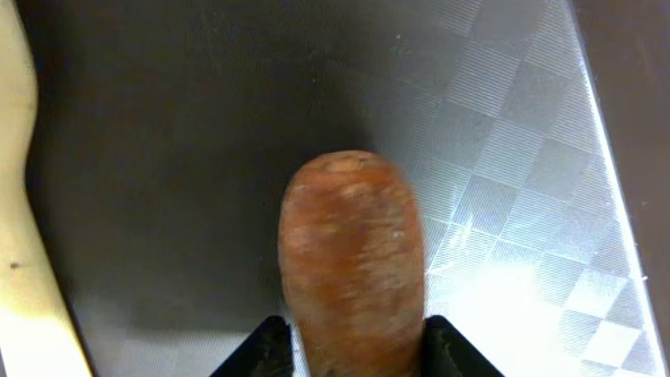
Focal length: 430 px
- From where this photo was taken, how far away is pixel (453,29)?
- The depth of pixel (453,29) is 8.1 cm.
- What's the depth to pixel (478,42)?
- From the viewpoint of this photo, pixel (478,42) is 8.2 cm away.
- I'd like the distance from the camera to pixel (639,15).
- The range from the camera to pixel (639,15) is 8.1 cm.
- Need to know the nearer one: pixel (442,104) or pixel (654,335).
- The nearer to the camera, of pixel (442,104) and pixel (654,335), is pixel (442,104).
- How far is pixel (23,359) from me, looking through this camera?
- The distance from the camera to pixel (23,359) comes out to 9.7 cm.
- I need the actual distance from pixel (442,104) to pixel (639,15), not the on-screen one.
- distance from pixel (442,104) to pixel (639,15) is roughly 4.2 cm
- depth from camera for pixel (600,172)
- The estimated depth of pixel (600,172) from the camera is 9.2 cm.
